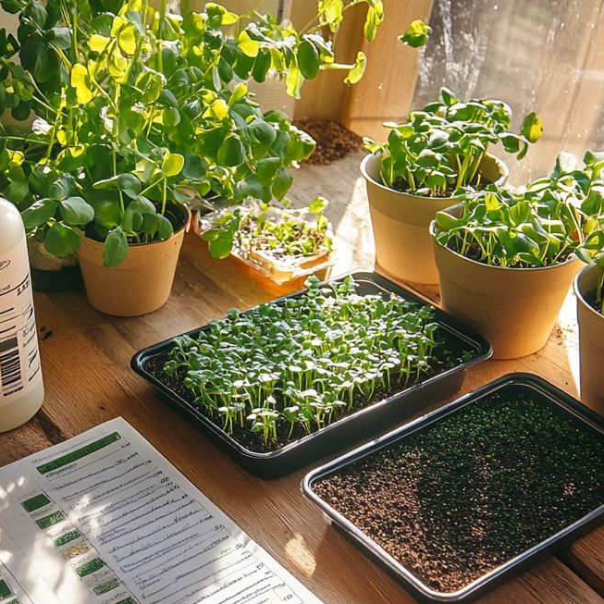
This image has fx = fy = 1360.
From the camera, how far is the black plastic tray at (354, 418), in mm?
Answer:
940 mm.
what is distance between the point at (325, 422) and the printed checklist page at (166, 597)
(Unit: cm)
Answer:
18.3 cm.
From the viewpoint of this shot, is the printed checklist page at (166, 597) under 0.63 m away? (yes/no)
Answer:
No.
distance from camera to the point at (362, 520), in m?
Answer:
0.878 m.
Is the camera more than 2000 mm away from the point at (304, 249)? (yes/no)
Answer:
No.
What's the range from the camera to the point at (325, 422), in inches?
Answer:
37.4 in.
